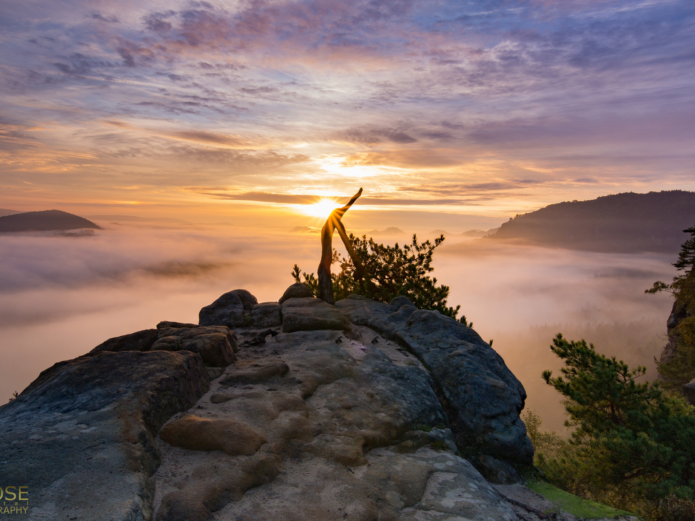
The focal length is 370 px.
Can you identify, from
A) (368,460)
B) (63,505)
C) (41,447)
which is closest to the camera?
(63,505)

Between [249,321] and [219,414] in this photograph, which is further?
[249,321]

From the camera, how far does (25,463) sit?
20.8 feet

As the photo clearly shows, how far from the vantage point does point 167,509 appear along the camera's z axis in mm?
6343

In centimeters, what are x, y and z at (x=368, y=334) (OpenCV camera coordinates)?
(95, 355, 1760)

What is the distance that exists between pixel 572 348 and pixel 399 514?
1427 centimetres

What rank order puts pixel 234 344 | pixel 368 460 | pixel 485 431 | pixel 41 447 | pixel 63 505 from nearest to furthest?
pixel 63 505
pixel 41 447
pixel 368 460
pixel 485 431
pixel 234 344

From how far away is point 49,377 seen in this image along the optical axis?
10159 mm

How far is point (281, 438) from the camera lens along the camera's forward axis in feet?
28.3

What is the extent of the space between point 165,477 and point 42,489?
2.00 meters

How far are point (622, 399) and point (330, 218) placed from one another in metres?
16.1

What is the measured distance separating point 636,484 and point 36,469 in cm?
1968

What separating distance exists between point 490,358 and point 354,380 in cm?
604

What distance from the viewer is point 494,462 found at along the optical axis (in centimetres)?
1157

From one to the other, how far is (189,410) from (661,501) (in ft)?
52.8

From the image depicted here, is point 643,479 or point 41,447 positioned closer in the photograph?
point 41,447

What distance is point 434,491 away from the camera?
8188 mm

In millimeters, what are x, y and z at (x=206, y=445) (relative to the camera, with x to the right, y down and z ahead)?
(-3102, 4105, 8087)

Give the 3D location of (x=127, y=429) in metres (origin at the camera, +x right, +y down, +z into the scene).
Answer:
(-4.56, 3.52, 7.56)

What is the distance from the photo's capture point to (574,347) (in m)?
17.9

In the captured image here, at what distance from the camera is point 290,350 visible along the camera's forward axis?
14317mm

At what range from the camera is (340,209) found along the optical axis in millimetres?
21489

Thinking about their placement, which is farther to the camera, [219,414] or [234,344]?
[234,344]
